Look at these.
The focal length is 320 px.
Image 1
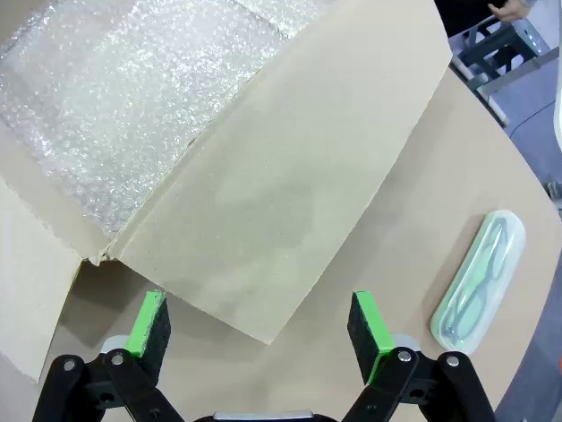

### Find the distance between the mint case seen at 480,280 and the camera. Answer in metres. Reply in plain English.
The distance between the lens and the mint case seen at 480,280 is 0.269 m.

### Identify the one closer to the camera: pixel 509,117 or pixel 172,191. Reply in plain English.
Of pixel 172,191 and pixel 509,117, the one nearer the lens is pixel 172,191.

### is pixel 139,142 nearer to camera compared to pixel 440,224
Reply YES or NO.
YES

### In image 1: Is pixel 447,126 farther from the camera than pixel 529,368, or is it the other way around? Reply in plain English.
Of pixel 447,126 and pixel 529,368, the camera is farther from pixel 529,368.

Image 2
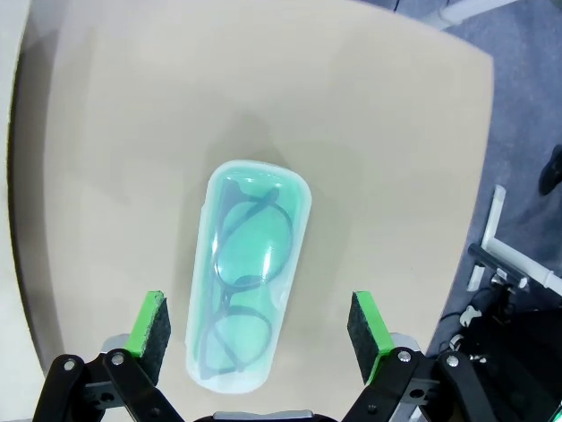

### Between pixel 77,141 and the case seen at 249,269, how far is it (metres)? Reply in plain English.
The straight-line distance between the case seen at 249,269 and pixel 77,141 is 0.145 m.

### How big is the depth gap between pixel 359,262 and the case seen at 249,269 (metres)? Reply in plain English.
The additional distance from the camera to pixel 359,262, beyond the case seen at 249,269, is 0.032 m.

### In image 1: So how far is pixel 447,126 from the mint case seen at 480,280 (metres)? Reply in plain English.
The straight-line distance between pixel 447,126 and the mint case seen at 480,280 is 0.166 m.

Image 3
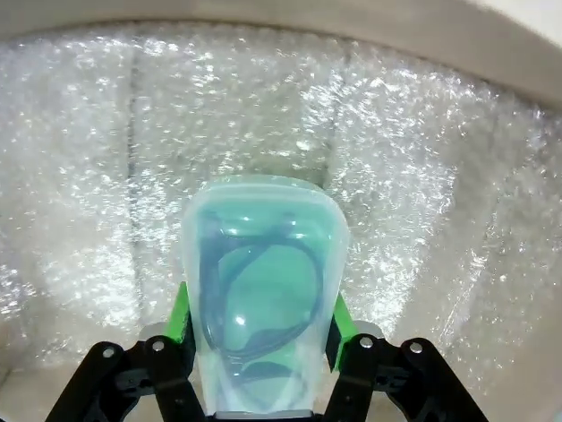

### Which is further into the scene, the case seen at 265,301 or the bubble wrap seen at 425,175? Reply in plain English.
In terms of distance to the camera, between the case seen at 265,301 and the bubble wrap seen at 425,175 the larger belongs to the bubble wrap.

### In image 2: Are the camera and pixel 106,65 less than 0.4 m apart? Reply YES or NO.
YES

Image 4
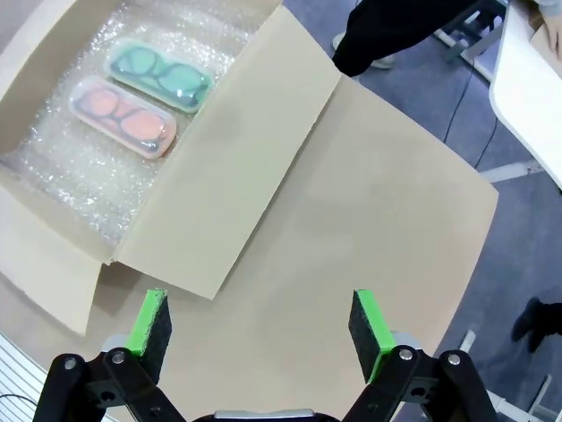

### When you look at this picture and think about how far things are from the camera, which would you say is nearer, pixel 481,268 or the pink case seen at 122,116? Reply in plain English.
In the comparison between pixel 481,268 and the pink case seen at 122,116, the closer to the camera is the pink case seen at 122,116.

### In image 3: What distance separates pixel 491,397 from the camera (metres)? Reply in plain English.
The camera's distance to pixel 491,397 comes out to 0.141 m.

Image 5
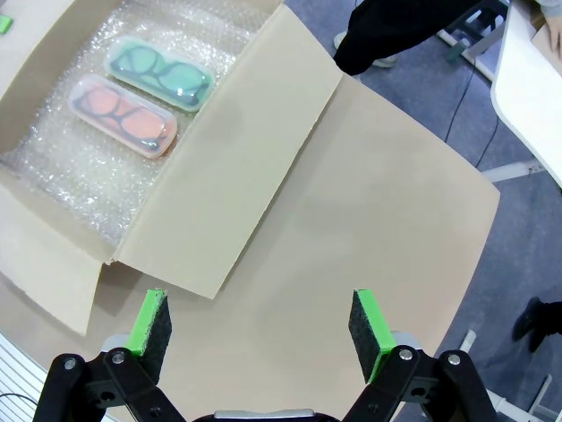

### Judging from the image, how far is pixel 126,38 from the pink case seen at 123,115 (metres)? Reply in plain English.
Pixel 126,38 and the pink case seen at 123,115 are 0.128 m apart.

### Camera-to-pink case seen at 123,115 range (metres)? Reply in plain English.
The pink case seen at 123,115 has a depth from the camera of 0.384 m.

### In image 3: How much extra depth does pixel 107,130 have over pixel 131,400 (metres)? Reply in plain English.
Pixel 107,130 sits deeper in the scene than pixel 131,400, by 0.057 m.

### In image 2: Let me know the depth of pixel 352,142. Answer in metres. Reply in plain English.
Pixel 352,142 appears at a camera distance of 0.206 m.

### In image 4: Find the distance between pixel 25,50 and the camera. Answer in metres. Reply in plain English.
Judging by eye, pixel 25,50 is 0.281 m from the camera.

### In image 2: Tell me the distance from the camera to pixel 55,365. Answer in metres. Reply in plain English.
The depth of pixel 55,365 is 0.081 m.

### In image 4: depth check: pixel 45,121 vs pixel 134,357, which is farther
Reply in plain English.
Ranking pixel 45,121 and pixel 134,357 by depth, the farther comes out as pixel 45,121.

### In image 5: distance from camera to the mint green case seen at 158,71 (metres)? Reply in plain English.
From where the picture was taken, the mint green case seen at 158,71 is about 0.372 m away.

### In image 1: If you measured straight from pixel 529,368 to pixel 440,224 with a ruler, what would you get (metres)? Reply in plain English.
The 3D distance between pixel 529,368 and pixel 440,224 comes to 2.061 m.

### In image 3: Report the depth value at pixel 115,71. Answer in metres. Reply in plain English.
The image puts pixel 115,71 at a depth of 0.130 m.

